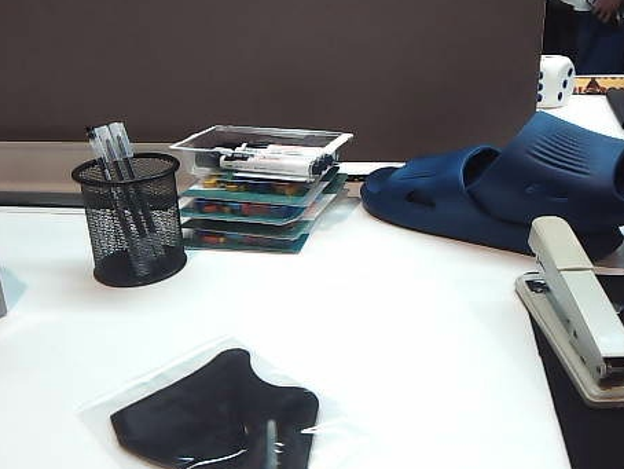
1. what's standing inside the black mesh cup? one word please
pens
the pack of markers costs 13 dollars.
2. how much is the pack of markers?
the pack of markers costs 13 dollars.
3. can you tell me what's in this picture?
a white table with a mesh cup of pens, a stack of clear trays with markers on top, blue slippers, a stapler, and a black item in a clear plastic bag.
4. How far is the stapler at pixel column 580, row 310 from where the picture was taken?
39.9 centimeters
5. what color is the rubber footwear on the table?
dark blue
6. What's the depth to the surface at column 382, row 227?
65.0 centimeters
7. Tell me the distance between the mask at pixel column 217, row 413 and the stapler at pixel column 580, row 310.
23.8 centimeters
